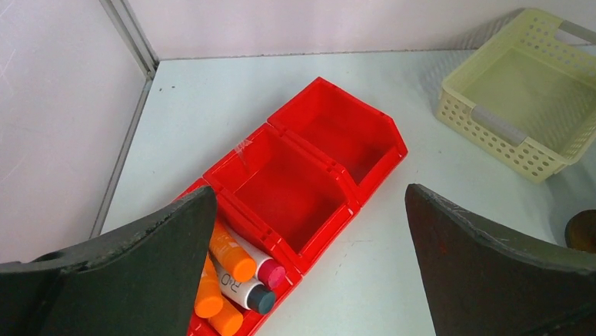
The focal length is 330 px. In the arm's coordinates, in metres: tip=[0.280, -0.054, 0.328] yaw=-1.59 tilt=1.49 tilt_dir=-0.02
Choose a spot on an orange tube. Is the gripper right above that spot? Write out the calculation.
Orange tube: pixel (234, 259)
Where the gripper would land: (322, 316)
Error right in the image ≈ -0.093 m
Error up in the image ≈ 0.042 m
Image right, in the arm's axes = (cos(yaw), sin(yaw)) = (cos(-1.59), sin(-1.59)) = (-0.019, -1.000)
Image up, in the arm's axes = (-sin(yaw), cos(yaw)) = (1.000, -0.019)
Move = error right × image right + error up × image up = -0.093 × (-0.019, -1.000) + 0.042 × (1.000, -0.019) = (0.044, 0.092) m
Target = tip + move = (0.280, -0.054) + (0.044, 0.092) = (0.324, 0.038) m
Length of the move = √(0.044² + 0.092²) = 0.102 m
Lined up (within 0.02 m)? 0.102 ≥ 0.02, so no
